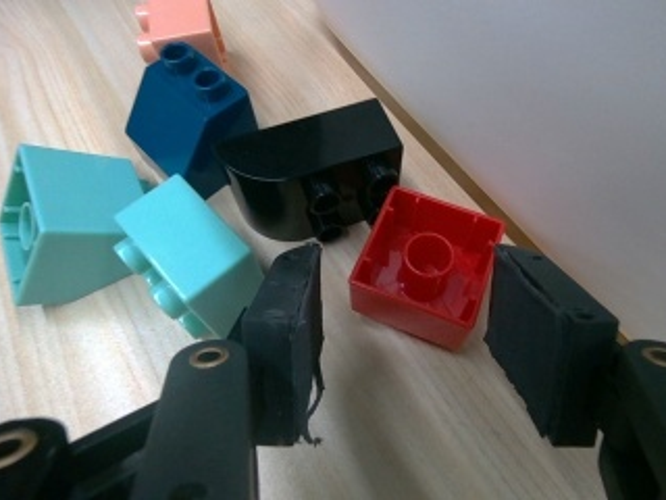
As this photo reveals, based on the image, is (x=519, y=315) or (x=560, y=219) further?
(x=560, y=219)

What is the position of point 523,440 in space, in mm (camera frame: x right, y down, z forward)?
(48, 48, 110)

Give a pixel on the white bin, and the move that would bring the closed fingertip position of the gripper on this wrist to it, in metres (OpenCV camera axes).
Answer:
(602, 126), offset (0.033, -0.029, -0.031)

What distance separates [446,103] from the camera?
12.4 cm

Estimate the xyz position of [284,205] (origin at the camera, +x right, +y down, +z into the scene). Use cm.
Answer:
(-1.3, -1.2, 12.5)

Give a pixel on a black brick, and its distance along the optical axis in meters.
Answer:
[306,178], 0.117 meters

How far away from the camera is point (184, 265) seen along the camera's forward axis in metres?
0.105

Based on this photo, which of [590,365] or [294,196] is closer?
[590,365]

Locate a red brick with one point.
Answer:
[427,267]

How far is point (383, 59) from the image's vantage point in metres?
0.143

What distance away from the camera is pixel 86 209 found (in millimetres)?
123

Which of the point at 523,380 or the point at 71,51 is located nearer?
the point at 523,380

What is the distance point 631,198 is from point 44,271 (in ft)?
0.455

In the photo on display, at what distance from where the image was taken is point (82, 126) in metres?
0.171

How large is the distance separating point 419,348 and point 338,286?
0.029m

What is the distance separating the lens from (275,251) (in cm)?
14.1

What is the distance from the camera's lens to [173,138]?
0.454 ft

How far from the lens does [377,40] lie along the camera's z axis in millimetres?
140

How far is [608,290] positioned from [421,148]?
7.7 cm

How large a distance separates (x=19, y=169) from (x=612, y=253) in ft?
0.496
